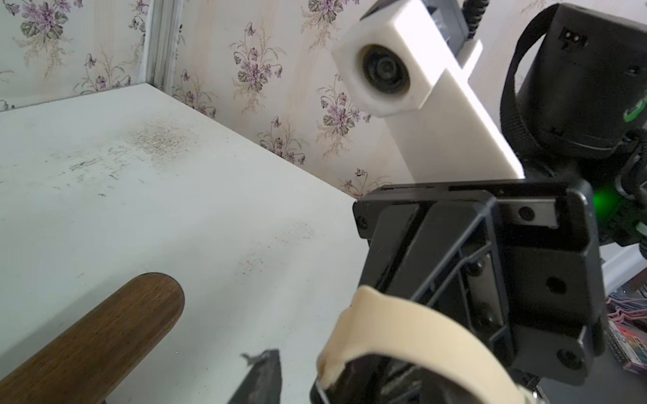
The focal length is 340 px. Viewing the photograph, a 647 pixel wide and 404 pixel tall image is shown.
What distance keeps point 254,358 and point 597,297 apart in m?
0.333

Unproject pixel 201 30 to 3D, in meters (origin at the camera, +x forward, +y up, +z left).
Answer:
(0.737, 0.350, 0.261)

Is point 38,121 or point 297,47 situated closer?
point 38,121

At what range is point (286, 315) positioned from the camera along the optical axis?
0.427m

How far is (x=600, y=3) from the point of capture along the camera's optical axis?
1.584ft

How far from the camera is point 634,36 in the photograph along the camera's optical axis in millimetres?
132

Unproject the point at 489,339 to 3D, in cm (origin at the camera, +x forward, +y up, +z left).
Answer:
(12.2, -4.7, -6.1)

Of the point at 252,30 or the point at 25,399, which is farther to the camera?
the point at 252,30

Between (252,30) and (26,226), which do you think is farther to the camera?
(252,30)

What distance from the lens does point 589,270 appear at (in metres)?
0.112

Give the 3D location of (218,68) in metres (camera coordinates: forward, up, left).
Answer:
(0.759, 0.282, 0.231)

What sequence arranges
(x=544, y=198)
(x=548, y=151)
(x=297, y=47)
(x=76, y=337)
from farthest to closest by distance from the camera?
(x=297, y=47) → (x=76, y=337) → (x=548, y=151) → (x=544, y=198)

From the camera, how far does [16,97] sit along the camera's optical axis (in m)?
0.577

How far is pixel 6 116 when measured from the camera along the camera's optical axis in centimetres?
52.4

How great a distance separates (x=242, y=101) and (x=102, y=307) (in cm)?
57.7

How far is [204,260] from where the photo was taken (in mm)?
448

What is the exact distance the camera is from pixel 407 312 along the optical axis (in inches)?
3.28

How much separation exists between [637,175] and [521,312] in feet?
0.363

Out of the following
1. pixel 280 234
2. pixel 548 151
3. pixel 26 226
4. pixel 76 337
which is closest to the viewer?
pixel 548 151

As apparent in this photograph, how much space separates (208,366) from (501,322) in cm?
31.2

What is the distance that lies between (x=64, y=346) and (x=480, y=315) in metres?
0.263

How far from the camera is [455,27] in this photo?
120mm

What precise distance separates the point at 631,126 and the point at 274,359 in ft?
0.612
